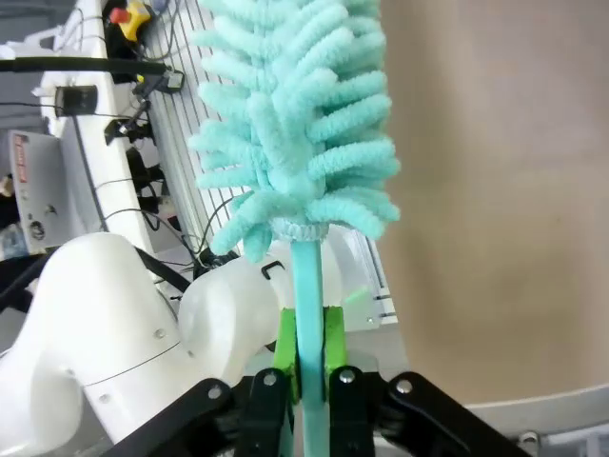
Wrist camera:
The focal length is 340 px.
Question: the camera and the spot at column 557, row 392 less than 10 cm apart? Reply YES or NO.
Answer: NO

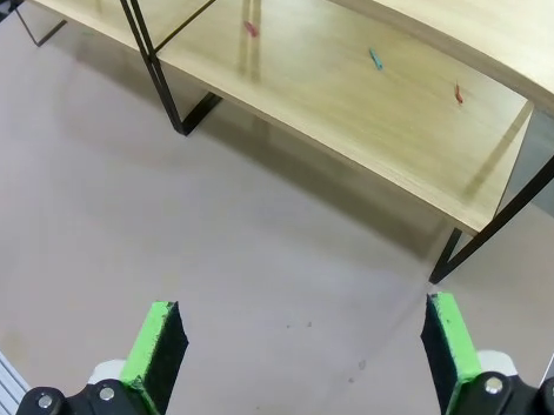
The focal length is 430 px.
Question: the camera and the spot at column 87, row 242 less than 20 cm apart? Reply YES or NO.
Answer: NO

